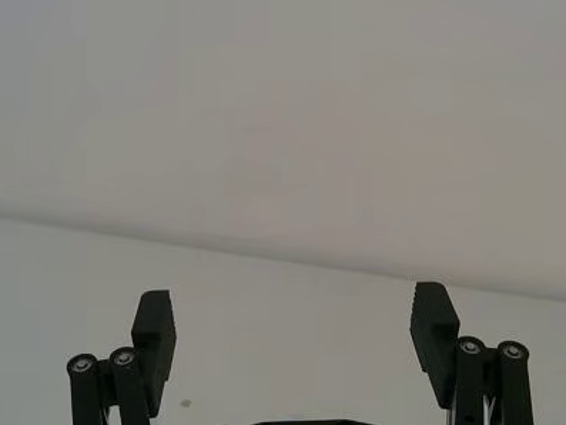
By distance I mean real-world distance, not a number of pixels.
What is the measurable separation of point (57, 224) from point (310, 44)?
31.0 centimetres

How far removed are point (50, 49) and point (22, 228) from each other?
15.6cm

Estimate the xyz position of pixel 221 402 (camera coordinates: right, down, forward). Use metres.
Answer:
(-0.036, 0.112, 0.324)

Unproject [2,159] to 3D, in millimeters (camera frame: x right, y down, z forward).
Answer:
(-272, -52, 538)

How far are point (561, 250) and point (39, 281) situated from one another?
15.96 inches

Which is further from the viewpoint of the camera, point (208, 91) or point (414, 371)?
point (208, 91)

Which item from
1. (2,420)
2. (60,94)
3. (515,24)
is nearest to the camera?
(2,420)

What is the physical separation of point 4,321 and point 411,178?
0.316 m

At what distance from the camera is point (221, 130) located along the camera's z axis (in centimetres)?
46.7

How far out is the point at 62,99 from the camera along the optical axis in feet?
1.625

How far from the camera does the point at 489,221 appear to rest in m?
0.449

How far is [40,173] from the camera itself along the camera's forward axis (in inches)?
21.05

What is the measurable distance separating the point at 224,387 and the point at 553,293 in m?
0.288

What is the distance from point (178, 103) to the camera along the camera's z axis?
0.467 meters

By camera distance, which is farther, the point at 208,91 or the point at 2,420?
the point at 208,91

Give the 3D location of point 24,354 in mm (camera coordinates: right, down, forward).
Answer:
(-163, 90, 346)

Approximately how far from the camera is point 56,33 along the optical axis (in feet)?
1.545

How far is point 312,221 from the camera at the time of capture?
48.2cm

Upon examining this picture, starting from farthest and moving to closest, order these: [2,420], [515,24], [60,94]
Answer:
[60,94], [515,24], [2,420]

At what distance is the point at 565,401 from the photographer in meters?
0.340

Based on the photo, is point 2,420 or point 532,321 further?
point 532,321

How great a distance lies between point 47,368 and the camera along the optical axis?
0.337 m

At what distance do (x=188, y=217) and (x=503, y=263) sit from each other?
0.274m
